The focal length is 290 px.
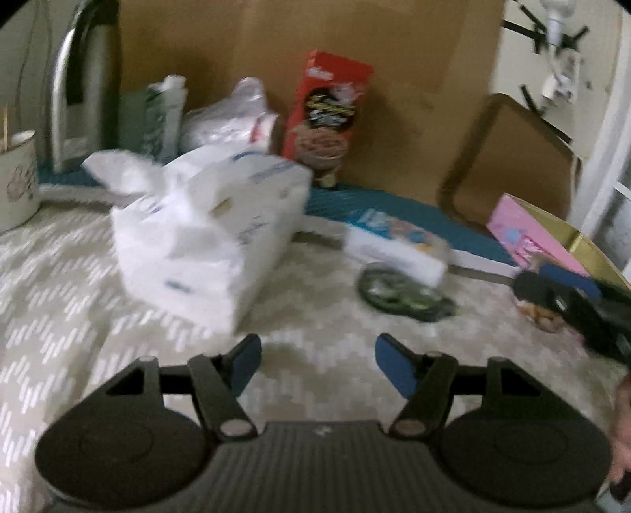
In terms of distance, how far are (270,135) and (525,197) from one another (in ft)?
1.717

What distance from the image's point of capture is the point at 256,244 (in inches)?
6.37

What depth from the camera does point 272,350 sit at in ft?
0.526

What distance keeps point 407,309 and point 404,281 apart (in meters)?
0.027

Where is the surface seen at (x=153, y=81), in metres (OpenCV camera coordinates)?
(-0.277, -0.308, 0.347)

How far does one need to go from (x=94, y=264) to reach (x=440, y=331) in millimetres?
265

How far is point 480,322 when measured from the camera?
229 millimetres

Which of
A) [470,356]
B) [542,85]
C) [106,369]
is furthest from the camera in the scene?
[542,85]

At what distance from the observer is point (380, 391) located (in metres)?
0.155

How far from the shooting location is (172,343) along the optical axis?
0.144 metres

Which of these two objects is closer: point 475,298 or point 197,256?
point 197,256

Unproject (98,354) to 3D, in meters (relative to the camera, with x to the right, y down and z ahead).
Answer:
(-0.122, 0.045, 0.120)

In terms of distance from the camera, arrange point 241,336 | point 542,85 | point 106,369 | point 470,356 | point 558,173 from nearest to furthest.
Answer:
point 106,369 < point 241,336 < point 470,356 < point 542,85 < point 558,173

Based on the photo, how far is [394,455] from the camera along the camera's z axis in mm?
51

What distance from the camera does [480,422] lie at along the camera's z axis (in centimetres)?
5.6

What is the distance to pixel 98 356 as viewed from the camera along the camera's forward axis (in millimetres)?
119

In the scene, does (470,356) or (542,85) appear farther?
(542,85)

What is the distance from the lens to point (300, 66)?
0.371 m

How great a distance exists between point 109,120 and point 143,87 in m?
0.071

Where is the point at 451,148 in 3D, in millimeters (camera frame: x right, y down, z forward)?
(236, -223, 469)

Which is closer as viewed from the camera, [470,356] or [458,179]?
[470,356]

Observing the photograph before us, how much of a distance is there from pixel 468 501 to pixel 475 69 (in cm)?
56.9
